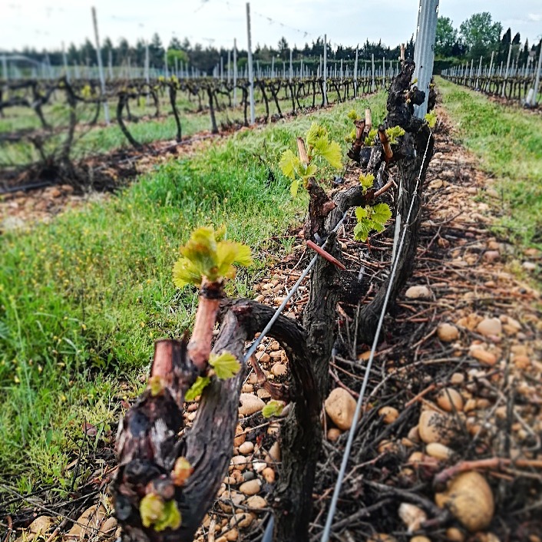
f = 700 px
Between the green shoot located at (209,258) and the point at (522,334), the one lying at greater depth is the green shoot located at (209,258).
In this image, the depth of the point at (143,412) is roughly 0.571 m.
Between the point at (158,418) and the green shoot located at (209,258), the distance is 0.153 m.
In this image, the depth of the point at (165,434) is roughly 0.568 m.
From where the picture was taken, the point at (158,418) is about 0.571 m away.
Measured in 3D, the distance from the point at (522,334) to the point at (165,434) is 0.296 m.
